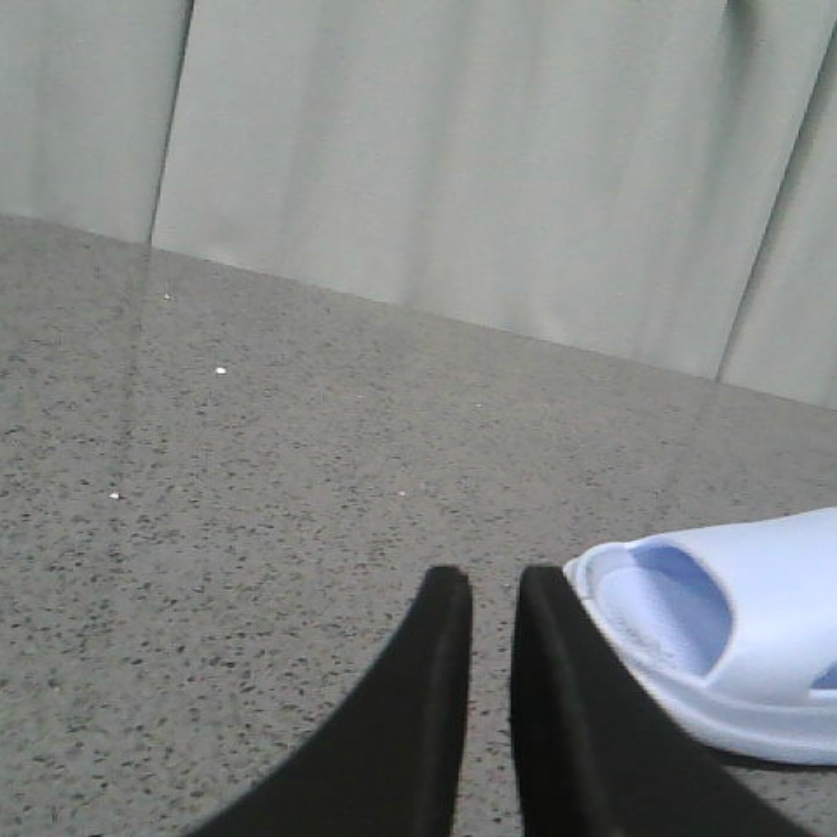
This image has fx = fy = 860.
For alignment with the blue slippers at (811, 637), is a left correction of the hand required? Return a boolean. false
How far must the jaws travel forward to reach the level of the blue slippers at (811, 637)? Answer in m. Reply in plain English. Only counting the approach direction, the blue slippers at (811, 637) is forward of the fingertip plane by 0.134 meters.
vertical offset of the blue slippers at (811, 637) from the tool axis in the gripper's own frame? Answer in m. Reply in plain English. The up/down move of the end effector in its own frame that lines it up with the blue slippers at (811, 637) is 0.102 meters down.
